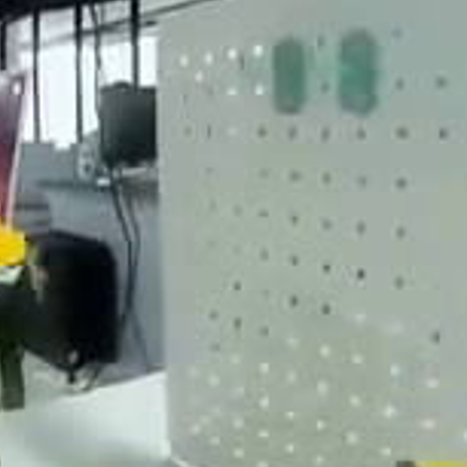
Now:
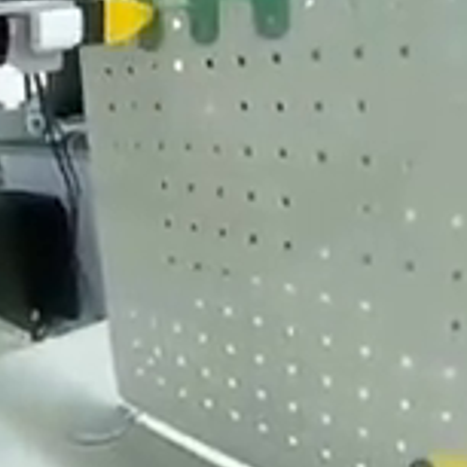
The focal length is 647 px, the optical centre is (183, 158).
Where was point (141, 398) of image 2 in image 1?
[194, 455]
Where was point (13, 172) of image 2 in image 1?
[61, 214]
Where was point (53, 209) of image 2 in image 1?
[99, 254]
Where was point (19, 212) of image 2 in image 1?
[65, 254]
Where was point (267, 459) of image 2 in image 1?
out of view
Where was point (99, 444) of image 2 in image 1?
out of view
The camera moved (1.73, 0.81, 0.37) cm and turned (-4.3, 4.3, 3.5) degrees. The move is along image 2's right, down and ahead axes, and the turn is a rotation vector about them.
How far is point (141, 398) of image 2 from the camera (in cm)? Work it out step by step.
Same point in image 1: (194, 455)
Lens distortion: too large to triangulate
Depth by eye ≈ 49.2 cm
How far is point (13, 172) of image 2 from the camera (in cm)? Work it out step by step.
Same point in image 1: (61, 214)
Lens distortion: small
With the camera's turn undone = (61, 214) rotated by (4.3, -4.3, -3.5) degrees = (13, 175)
Disparity in y = 175 - 172 = 3 px, too small to triangulate
Depth by eye ≈ 305.1 cm
